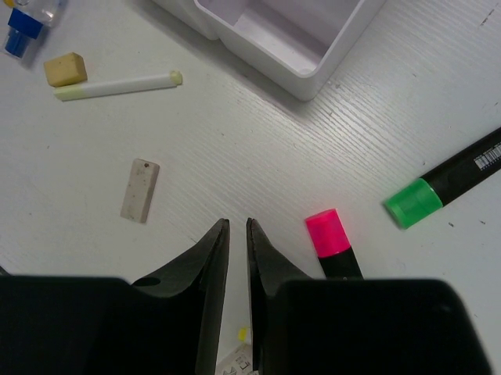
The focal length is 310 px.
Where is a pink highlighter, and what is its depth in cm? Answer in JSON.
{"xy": [334, 251], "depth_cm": 23.6}
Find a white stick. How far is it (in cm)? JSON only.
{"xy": [164, 81], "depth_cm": 26.8}
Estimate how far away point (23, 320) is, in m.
0.031
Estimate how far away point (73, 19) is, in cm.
28.3
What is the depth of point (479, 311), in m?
0.235
